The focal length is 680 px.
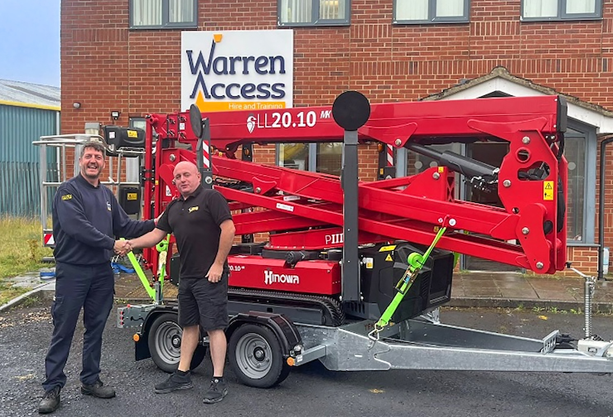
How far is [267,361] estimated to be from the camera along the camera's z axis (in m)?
5.61

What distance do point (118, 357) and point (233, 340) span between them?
1467 millimetres

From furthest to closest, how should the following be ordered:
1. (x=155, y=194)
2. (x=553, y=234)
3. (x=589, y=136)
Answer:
(x=589, y=136) > (x=155, y=194) > (x=553, y=234)

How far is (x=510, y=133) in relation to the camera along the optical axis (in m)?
5.37

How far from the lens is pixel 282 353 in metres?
5.43

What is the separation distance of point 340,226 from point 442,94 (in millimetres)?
5485

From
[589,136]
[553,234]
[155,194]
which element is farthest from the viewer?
[589,136]

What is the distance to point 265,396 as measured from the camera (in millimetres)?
5410

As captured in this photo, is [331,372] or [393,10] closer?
[331,372]

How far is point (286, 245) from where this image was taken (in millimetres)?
6374

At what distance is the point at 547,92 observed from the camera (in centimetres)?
1044

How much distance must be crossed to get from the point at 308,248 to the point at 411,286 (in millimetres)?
1079

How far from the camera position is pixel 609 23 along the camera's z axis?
441 inches

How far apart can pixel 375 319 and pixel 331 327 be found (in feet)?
1.44

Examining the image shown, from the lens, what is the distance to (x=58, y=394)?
515cm

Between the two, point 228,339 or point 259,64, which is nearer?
point 228,339

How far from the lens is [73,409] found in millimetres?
5110

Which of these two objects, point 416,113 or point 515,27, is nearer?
point 416,113

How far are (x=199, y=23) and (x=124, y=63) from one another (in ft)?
5.08

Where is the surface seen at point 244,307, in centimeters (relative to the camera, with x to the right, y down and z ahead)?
(-55, 89, 614)

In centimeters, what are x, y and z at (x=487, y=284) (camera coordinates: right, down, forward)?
(272, 114, 1026)

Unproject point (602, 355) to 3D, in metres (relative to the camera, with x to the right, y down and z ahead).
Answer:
(2.11, 1.05, 4.88)

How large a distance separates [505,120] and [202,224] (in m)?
2.52
